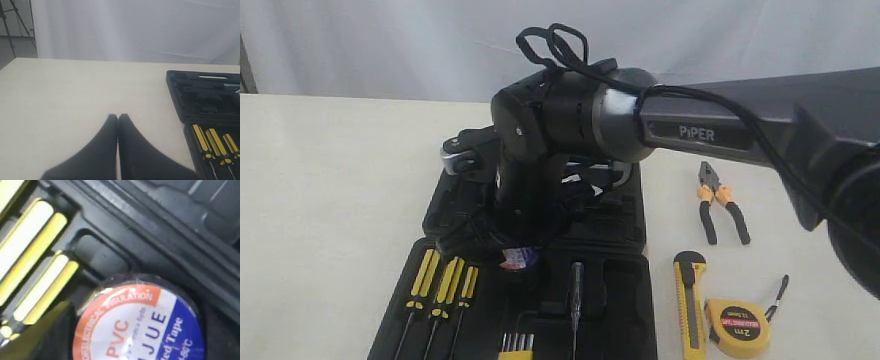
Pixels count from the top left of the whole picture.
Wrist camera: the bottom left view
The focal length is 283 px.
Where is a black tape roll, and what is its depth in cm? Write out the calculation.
Location: (135, 342)
Opposite edges: (73, 341), (203, 341)
Apparent size = 203 - 73 = 130 px
True size: about 5.0 cm
Distance = focal length * true size / apparent size = 283 * 5.0 / 130 = 10.9 cm
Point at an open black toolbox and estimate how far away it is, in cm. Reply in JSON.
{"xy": [221, 201], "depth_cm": 15.3}
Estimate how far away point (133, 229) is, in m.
0.133
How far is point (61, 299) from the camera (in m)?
0.150
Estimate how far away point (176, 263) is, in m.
0.134
